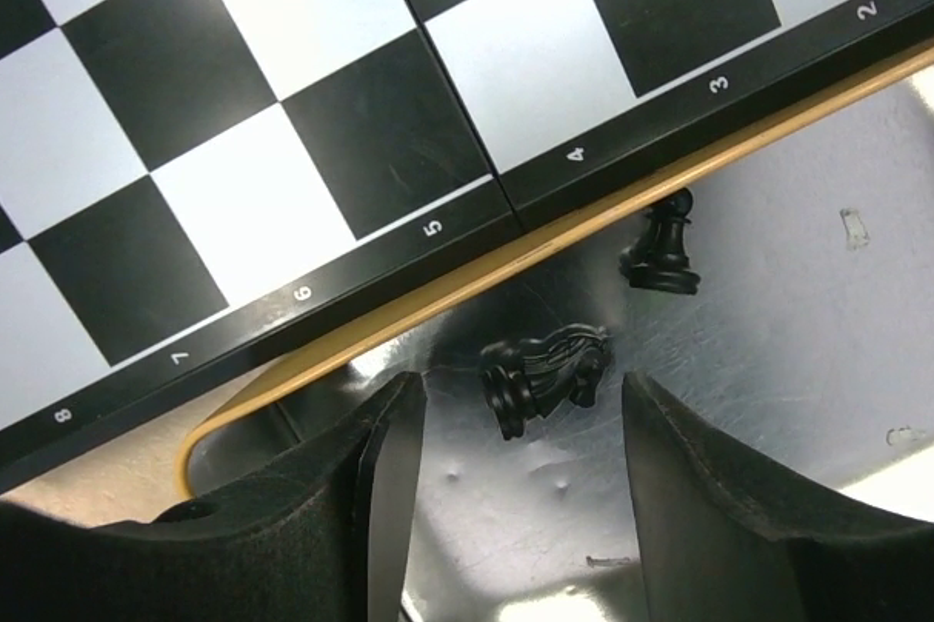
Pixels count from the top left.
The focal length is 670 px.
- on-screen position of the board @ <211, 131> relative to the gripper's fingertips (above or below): Above
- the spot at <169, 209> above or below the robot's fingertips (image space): Above
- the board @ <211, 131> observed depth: 135 mm
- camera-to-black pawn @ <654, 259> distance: 150 mm
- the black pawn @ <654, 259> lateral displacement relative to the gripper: Right 30 mm
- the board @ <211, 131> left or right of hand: Left
